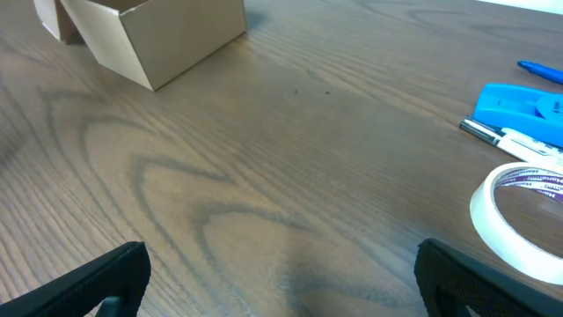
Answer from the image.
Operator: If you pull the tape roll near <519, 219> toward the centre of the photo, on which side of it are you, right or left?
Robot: left
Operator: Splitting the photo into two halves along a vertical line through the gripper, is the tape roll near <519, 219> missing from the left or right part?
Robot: left
